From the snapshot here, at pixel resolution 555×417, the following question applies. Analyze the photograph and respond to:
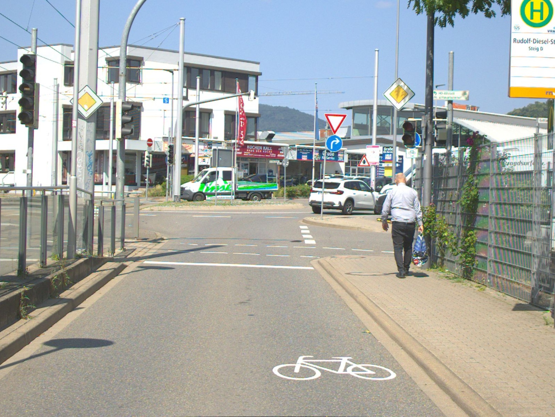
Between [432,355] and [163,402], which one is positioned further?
[432,355]

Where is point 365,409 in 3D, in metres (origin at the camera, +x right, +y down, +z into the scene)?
(0.60, 1.36, 8.10)

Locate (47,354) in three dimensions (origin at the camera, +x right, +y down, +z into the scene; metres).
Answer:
(-2.03, 1.29, 10.49)

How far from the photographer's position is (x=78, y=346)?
10.9m

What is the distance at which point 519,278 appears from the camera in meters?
15.7

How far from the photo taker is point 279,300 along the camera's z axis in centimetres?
1548

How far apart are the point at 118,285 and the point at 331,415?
371 inches

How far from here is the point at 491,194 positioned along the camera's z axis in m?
17.8

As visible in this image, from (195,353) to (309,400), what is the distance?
8.03 feet

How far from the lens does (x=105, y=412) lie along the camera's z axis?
25.8 ft

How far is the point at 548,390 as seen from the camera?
8.52 metres

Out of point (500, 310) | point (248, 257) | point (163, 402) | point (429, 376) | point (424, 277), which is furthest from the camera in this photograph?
point (248, 257)

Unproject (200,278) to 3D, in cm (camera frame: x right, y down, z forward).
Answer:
(-120, 109, 1861)

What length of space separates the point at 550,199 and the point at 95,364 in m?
6.55

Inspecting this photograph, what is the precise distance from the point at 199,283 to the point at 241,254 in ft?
21.5

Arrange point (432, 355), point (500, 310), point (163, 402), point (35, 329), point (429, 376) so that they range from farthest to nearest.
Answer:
point (500, 310) > point (35, 329) > point (432, 355) > point (429, 376) > point (163, 402)

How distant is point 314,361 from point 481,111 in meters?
16.2

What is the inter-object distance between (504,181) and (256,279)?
4309 millimetres

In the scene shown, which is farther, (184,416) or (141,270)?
(141,270)

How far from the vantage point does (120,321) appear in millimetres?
13032

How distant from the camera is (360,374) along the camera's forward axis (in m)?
9.55

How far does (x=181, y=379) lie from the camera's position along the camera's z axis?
9.22 metres
